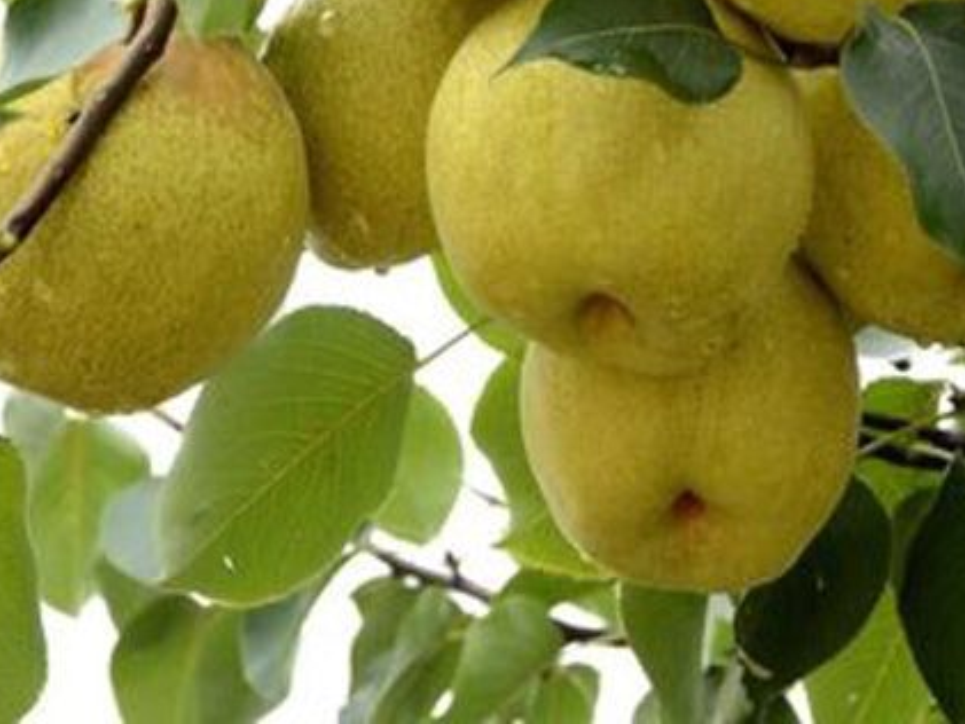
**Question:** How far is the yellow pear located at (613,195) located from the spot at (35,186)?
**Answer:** 13.1 centimetres

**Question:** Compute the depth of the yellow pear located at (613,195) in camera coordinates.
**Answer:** 101.3 centimetres

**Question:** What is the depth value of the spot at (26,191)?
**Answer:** 107.0 centimetres

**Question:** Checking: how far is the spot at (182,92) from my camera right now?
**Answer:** 107.7 centimetres

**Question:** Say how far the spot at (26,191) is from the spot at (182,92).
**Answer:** 4.0 centimetres

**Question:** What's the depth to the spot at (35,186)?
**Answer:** 105.5 centimetres

